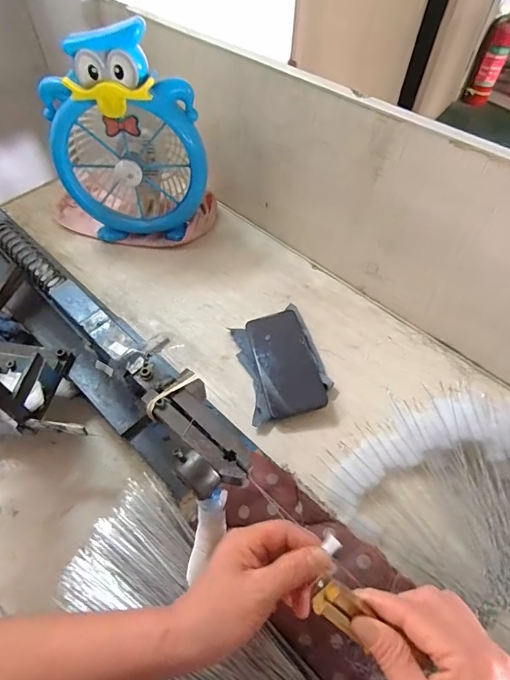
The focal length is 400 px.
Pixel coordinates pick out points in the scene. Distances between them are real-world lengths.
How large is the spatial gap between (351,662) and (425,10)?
89.76 inches

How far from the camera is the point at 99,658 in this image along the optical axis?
10.21 inches

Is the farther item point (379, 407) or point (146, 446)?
point (379, 407)

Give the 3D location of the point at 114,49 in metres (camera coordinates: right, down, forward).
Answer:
(-0.175, -0.362, 0.506)

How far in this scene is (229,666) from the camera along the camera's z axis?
0.355m

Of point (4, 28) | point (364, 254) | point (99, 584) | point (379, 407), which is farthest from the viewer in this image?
point (4, 28)

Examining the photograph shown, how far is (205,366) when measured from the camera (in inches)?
22.79

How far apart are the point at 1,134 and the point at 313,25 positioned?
3.772 feet

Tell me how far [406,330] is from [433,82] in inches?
78.28

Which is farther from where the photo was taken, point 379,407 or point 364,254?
point 364,254

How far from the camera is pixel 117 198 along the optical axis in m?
0.736

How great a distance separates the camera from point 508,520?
438mm

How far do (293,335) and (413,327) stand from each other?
192 millimetres

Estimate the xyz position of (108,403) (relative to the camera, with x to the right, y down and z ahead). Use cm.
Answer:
(-17.6, 7.6, 48.6)

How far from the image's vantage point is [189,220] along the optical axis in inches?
27.60

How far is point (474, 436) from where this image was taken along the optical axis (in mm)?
461

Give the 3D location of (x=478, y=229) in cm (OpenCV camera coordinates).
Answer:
(26.1, -12.9, 47.2)

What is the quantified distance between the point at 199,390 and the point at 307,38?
5.342 ft

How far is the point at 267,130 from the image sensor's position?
0.603m

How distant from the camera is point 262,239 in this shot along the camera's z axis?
724 millimetres

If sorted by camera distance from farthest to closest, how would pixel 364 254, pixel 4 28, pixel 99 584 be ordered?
pixel 4 28 > pixel 364 254 > pixel 99 584

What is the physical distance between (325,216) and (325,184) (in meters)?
0.053

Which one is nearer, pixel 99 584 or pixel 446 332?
pixel 99 584
